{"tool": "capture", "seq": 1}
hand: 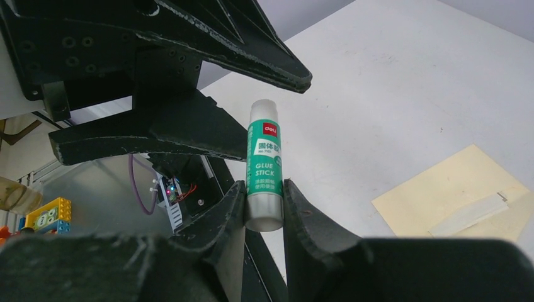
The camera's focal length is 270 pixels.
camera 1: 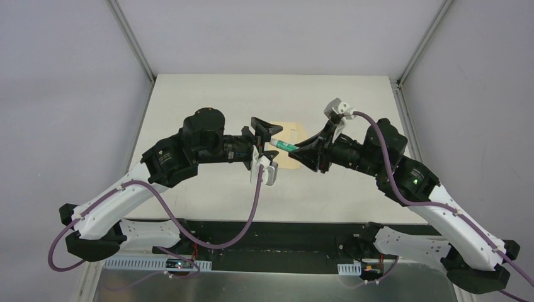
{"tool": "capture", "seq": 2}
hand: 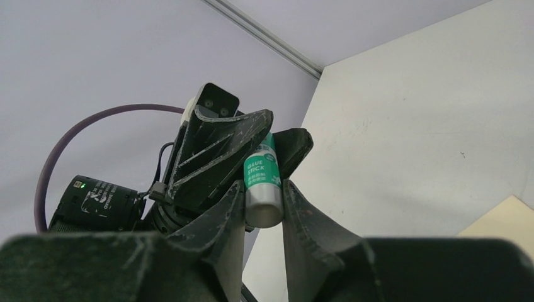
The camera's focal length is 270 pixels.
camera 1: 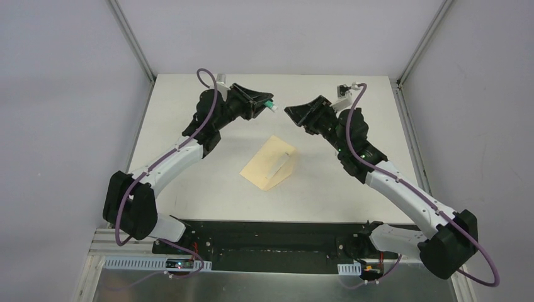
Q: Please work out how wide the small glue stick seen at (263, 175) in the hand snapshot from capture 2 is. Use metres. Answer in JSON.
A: {"estimate_m": 0.019}
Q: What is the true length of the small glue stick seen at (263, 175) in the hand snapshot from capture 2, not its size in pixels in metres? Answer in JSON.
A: {"estimate_m": 0.046}
